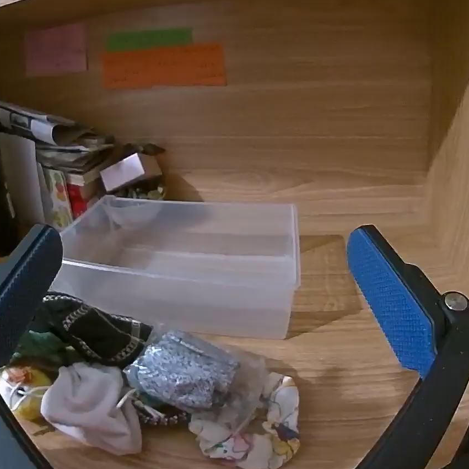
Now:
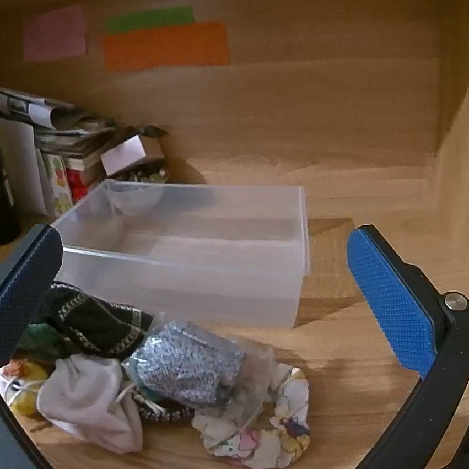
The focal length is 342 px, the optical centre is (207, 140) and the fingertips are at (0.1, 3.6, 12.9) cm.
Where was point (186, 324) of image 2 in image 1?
[183, 334]
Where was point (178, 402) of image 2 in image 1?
[175, 406]
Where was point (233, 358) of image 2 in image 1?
[228, 366]
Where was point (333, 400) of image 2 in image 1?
[321, 406]
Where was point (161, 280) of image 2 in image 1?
[158, 292]
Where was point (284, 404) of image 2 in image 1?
[275, 410]
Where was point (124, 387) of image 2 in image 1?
[125, 393]
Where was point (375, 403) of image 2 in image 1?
[363, 409]
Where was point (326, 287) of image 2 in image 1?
[317, 301]
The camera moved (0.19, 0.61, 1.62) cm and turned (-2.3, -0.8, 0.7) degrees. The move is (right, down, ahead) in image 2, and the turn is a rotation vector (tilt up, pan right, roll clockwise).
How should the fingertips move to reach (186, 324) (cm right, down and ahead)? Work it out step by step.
In image 1: (183, 334)
Lens distortion: too large to triangulate
Estimated depth ≈ 23.2 cm
Right of the camera ≈ -1.6 cm
Down from the camera ≈ 14.0 cm
From the fingertips = (right, down, depth) - fingertips = (-1.6, 14.0, 23.2) - (0.1, 3.6, 12.9) = (-1.7, 10.4, 10.3) cm
Would closing now pinch that exact spot? no
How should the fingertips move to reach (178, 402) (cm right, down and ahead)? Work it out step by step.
In image 1: (175, 406)
Lens distortion: too large to triangulate
Estimated depth ≈ 18.2 cm
Right of the camera ≈ -2.0 cm
Down from the camera ≈ 17.9 cm
From the fingertips = (right, down, depth) - fingertips = (-2.0, 17.9, 18.2) - (0.1, 3.6, 12.9) = (-2.1, 14.3, 5.3) cm
Would closing now pinch that exact spot? no
